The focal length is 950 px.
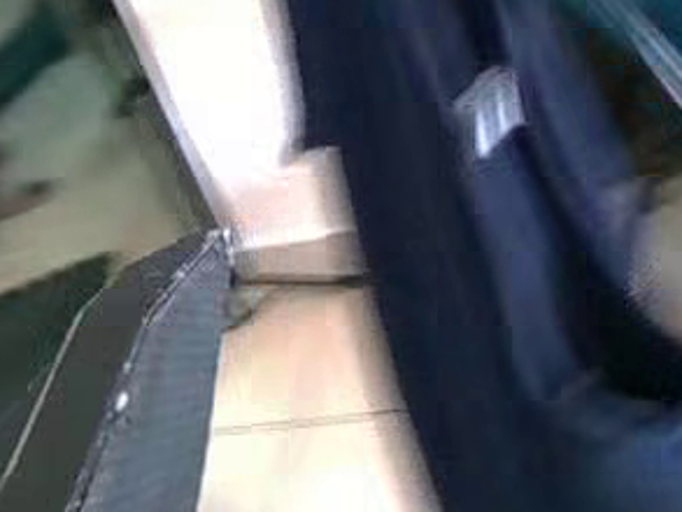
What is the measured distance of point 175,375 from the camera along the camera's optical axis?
3.65 inches

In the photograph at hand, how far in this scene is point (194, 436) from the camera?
0.10 meters

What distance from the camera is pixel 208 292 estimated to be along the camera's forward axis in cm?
10.4

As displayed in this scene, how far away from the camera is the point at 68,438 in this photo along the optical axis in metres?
0.08

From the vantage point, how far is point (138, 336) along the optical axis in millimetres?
88

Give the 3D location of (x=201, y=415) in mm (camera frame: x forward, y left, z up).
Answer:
(99, 14, -15)

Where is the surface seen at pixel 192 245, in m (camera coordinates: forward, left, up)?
(0.107, 0.016, 0.002)

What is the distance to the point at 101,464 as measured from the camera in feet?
0.25

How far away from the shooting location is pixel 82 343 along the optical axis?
8.9 centimetres

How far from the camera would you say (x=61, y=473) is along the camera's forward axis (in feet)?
0.25

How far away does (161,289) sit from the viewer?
0.09 meters
